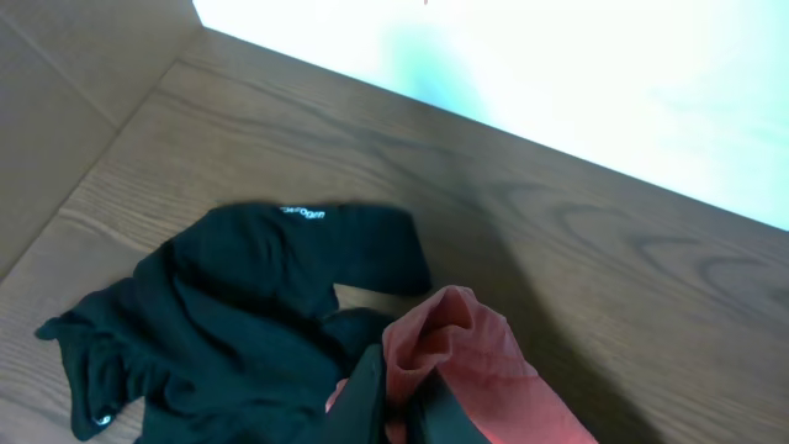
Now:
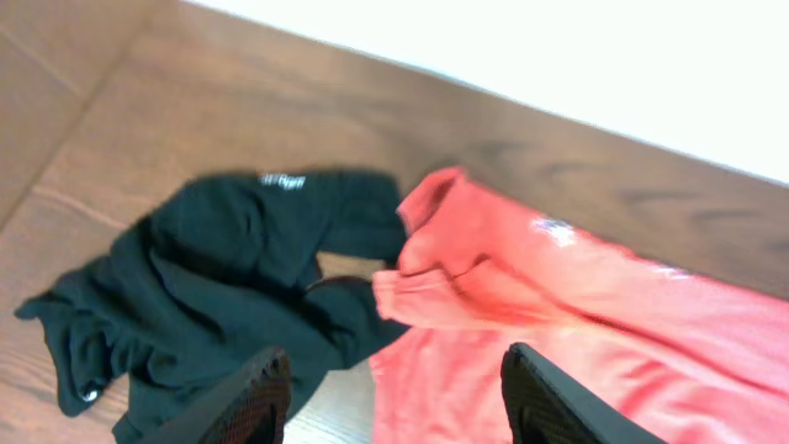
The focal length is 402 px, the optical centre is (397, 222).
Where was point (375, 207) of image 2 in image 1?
[394, 242]
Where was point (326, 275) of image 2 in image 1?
[341, 307]
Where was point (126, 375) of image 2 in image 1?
[141, 400]
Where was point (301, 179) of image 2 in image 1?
[321, 211]
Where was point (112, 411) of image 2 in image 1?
[124, 436]
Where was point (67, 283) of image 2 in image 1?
[90, 304]
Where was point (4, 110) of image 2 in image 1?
[44, 136]
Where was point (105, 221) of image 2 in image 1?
[129, 244]
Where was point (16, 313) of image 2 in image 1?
[36, 333]
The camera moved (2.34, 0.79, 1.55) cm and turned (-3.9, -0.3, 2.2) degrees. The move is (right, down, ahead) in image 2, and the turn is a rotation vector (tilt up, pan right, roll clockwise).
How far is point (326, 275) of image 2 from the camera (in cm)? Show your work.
In image 1: (341, 307)
Lens distortion: small
Without the rotation = (341, 307) rotated by (3.9, 0.3, -2.2) degrees = (347, 281)
Shift in x = 347 - 326 = 21 px
Pixels from centre = 347 - 397 = -50 px
Depth = (focal length · move right - pixels from centre · move ahead) / shift = (402 · 2.34 - (-50) · 1.55) / 21 = (940.68 - (-77.5)) / 21 = 1018.18 / 21 = 48.5 cm
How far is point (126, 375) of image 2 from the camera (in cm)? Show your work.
In image 1: (141, 400)
Lens distortion: small
Without the rotation = (141, 400) rotated by (3.9, 0.3, -2.2) degrees = (157, 377)
Shift in x = 157 - 126 = 31 px
Pixels from centre = 157 - 397 = -240 px
Depth = (focal length · move right - pixels from centre · move ahead) / shift = (402 · 2.34 - (-240) · 1.55) / 31 = (940.68 - (-372)) / 31 = 1312.68 / 31 = 42.3 cm
